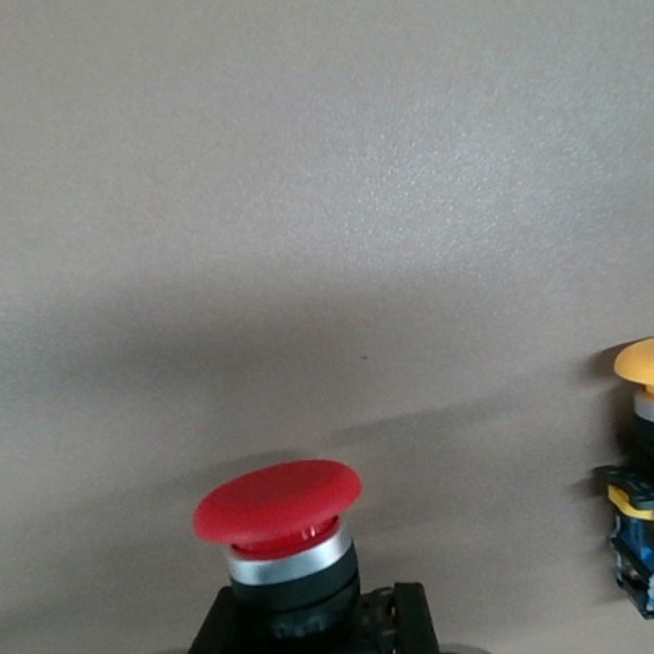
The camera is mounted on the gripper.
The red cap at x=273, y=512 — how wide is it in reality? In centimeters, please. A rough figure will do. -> 4 cm.
